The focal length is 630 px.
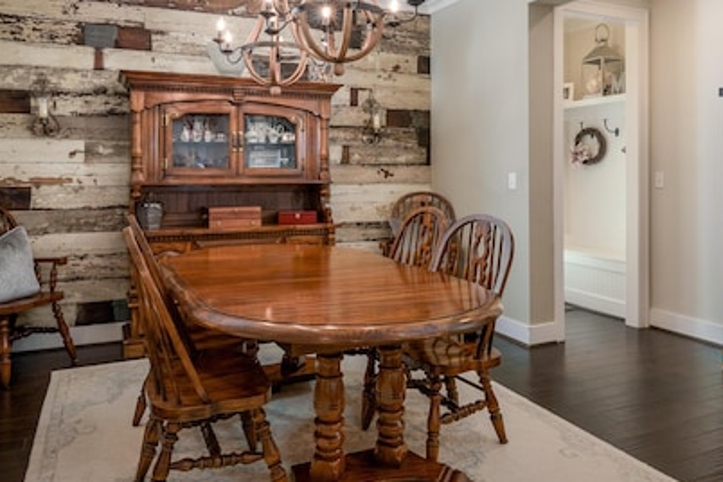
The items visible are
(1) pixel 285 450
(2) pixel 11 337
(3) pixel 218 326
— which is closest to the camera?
(3) pixel 218 326

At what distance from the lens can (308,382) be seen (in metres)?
3.53

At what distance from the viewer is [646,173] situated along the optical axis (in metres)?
4.72

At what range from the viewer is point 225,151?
438cm

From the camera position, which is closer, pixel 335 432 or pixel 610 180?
pixel 335 432

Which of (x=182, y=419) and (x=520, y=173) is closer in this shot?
(x=182, y=419)

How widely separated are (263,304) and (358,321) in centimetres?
36

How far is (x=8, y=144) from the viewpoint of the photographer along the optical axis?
412 centimetres

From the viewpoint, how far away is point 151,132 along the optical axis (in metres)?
4.14

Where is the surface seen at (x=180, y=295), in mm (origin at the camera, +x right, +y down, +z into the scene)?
(-631, 188, 2238)

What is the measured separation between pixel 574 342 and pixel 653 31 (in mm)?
2371

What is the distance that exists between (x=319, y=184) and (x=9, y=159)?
2059mm

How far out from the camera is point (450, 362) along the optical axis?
2428 mm

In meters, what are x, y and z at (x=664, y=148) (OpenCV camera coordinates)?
(2.24, -0.69, 4.63)

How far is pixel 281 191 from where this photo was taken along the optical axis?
4818mm

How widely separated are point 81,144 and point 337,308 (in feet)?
10.0

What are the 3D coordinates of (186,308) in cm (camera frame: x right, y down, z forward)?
(-58, 22, 211)

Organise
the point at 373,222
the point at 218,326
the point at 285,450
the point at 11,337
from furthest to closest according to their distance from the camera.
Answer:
the point at 373,222
the point at 11,337
the point at 285,450
the point at 218,326

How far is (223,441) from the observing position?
2.78 meters

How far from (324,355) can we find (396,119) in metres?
3.48

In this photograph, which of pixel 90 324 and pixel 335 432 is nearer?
pixel 335 432

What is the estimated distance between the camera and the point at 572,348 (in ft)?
14.0

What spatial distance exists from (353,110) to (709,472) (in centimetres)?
352
